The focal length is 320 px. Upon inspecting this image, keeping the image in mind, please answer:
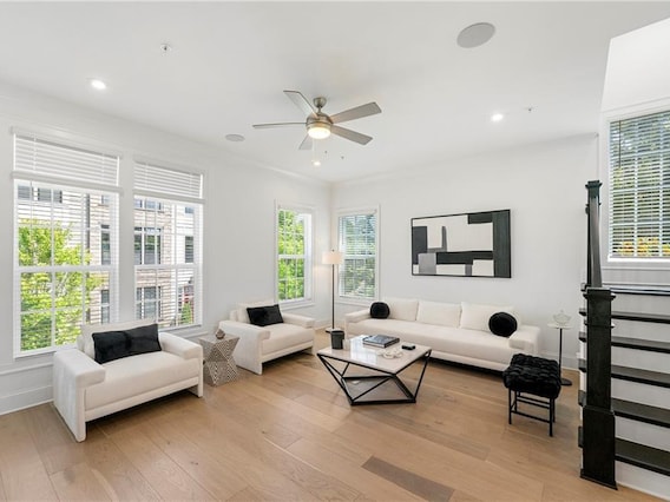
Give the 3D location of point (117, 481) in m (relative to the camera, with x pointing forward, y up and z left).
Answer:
(2.00, -1.49, 1.41)

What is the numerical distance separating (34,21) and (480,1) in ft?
9.47

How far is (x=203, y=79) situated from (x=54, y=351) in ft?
10.0

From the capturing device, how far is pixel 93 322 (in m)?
3.44

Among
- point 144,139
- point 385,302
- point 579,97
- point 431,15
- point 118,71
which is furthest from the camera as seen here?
point 385,302

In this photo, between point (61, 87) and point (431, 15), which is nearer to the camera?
point (431, 15)

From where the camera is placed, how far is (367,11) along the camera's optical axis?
2020 mm

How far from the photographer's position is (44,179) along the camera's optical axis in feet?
9.97

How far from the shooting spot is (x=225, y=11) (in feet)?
6.53

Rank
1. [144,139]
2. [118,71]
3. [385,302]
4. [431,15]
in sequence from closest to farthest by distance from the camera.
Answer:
[431,15], [118,71], [144,139], [385,302]

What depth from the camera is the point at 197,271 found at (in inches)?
173

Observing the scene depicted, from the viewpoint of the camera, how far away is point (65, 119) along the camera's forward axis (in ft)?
10.4

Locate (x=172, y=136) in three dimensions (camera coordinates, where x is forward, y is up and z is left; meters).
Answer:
(4.04, 1.49, 2.11)

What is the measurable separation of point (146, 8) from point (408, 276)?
15.9 ft

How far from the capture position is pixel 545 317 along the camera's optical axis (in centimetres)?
444

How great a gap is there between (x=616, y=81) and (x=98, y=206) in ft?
20.2

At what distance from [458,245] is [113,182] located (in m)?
4.78

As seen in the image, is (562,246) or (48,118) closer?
(48,118)

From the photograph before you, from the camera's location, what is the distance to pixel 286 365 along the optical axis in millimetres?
4219

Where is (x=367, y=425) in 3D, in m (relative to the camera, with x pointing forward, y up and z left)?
(2.74, -1.50, -0.27)

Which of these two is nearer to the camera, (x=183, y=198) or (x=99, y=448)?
(x=99, y=448)

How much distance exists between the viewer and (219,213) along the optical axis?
4.64 meters

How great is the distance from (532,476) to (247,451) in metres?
1.96
